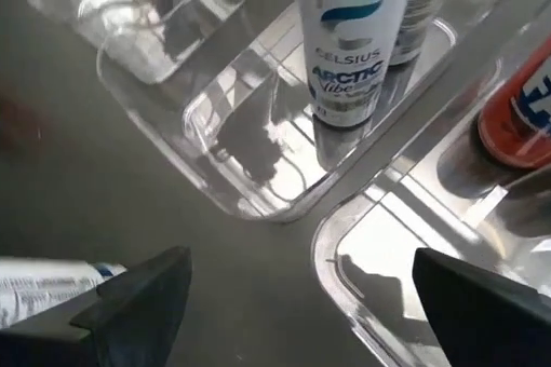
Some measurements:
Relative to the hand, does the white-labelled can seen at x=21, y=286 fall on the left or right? Left.
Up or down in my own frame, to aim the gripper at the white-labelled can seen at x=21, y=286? Down.
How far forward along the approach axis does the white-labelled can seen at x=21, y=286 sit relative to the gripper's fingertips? Around 0.057 metres.
